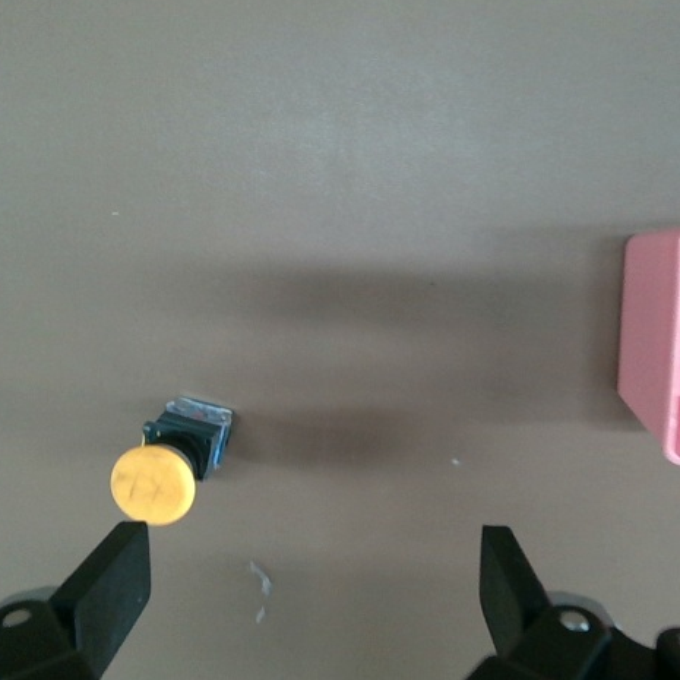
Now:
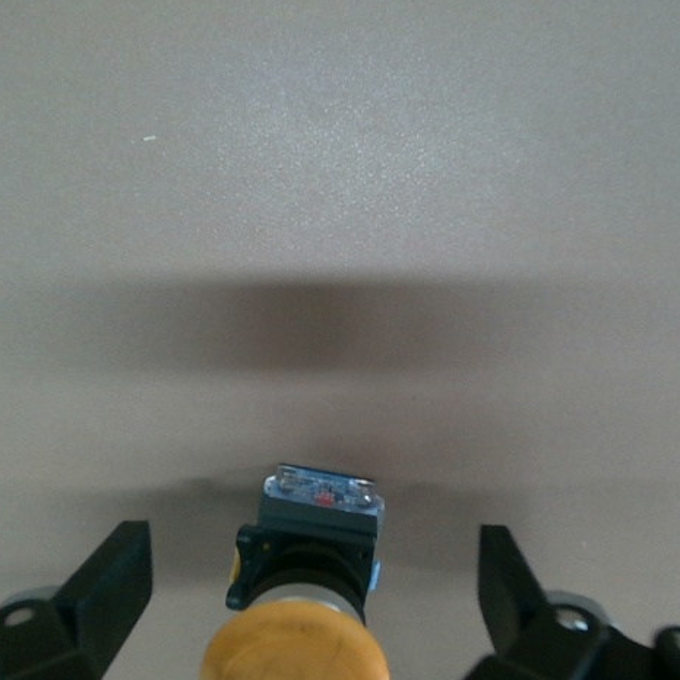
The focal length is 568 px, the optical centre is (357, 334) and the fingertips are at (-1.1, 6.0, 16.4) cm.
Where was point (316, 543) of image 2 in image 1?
[183, 433]
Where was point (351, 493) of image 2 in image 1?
[214, 414]
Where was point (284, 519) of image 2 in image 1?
[171, 423]
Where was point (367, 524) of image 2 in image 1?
[215, 429]
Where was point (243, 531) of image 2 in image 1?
[147, 424]
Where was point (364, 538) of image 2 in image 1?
[210, 435]
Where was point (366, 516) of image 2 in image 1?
[216, 426]
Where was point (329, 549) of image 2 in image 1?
[188, 436]
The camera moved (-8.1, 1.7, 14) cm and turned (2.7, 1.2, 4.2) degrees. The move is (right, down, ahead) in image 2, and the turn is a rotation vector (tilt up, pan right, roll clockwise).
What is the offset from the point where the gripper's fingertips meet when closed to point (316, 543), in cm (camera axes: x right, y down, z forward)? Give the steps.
In image 1: (183, 433)
Lens distortion: small
With the camera's turn undone = (183, 433) rotated by (-2.7, -1.2, -4.2) degrees = (177, 475)
Parallax in x = 177 - 316 = -139 px
Pixels from centre = 177 - 357 = -180 px
Depth = (focal length · move right - pixels from centre · move ahead) / parallax = (568 · (-8.1) - (-180) · 14) / (-139) = (-4600.8 - (-2520)) / (-139) = -2080.8 / (-139) = 15.0 cm
Right of the camera = (x - centre x) · depth / focal length = (316 - 357) · 15.0 / 568 = -1.1 cm
Down from the camera = (y - centre y) · depth / focal length = (543 - 334) · 15.0 / 568 = 5.5 cm
Offset = (right, down, depth) - fingertips = (-1.1, 5.5, 15.0) - (-1.1, 6.0, 16.4) = (0.0, -0.5, -1.4) cm
Between the fingers? yes
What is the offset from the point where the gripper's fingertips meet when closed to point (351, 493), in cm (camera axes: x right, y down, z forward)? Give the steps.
In image 1: (214, 414)
Lens distortion: small
With the camera's turn undone = (214, 414) rotated by (-2.7, -1.2, -4.2) degrees = (207, 453)
Parallax in x = 207 - 351 = -144 px
Pixels from centre = 207 - 357 = -150 px
Depth = (focal length · move right - pixels from centre · move ahead) / parallax = (568 · (-8.1) - (-150) · 14) / (-144) = (-4600.8 - (-2100)) / (-144) = -2500.8 / (-144) = 17.4 cm
Right of the camera = (x - centre x) · depth / focal length = (351 - 357) · 17.4 / 568 = -0.2 cm
Down from the camera = (y - centre y) · depth / focal length = (493 - 334) · 17.4 / 568 = 4.9 cm
Offset = (right, down, depth) - fingertips = (-0.2, 4.9, 17.4) - (-1.1, 6.0, 16.4) = (0.9, -1.1, 1.0) cm
Between the fingers? maybe
